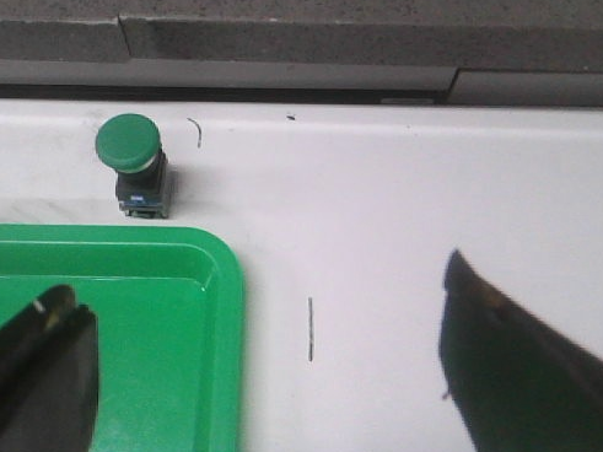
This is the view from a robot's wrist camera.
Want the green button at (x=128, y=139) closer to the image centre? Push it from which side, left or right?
Left

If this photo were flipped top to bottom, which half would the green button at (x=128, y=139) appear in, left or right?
Left

